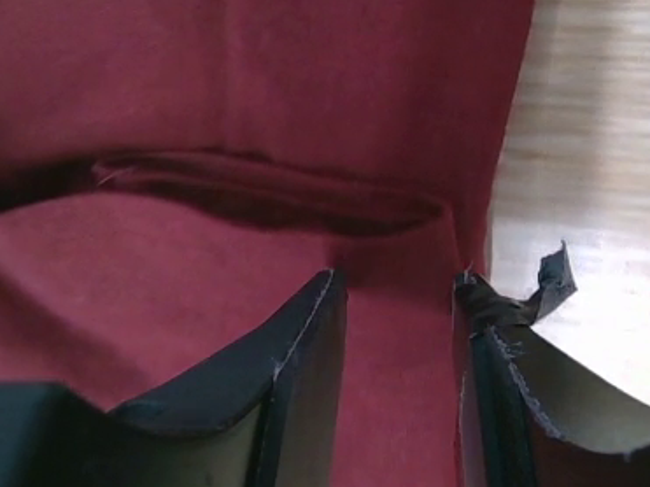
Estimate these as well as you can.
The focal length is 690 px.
Query: closest to cam between pixel (21, 76) and pixel (296, 309)?
Result: Pixel (296, 309) is closer to the camera.
Query: Now find how far pixel (296, 309) is from pixel (624, 382). Use cm. Roughly is fine.
Result: Around 10 cm.
Query: What's the camera depth reading for pixel (410, 410)? Use cm. Roughly is fine.
Result: Roughly 18 cm from the viewpoint.
Query: i need the depth for pixel (332, 165)
Use cm. Roughly is fine.
Result: About 16 cm.
Query: Between pixel (624, 382) and pixel (83, 275), what's closest to the camera?
Result: Pixel (624, 382) is in front.
Query: depth from camera for pixel (134, 191)
Use cm. Roughly is fine.
Result: About 18 cm.
Query: How far is pixel (332, 165) from pixel (410, 410)? Use cm. Roughly is fine.
Result: approx 7 cm
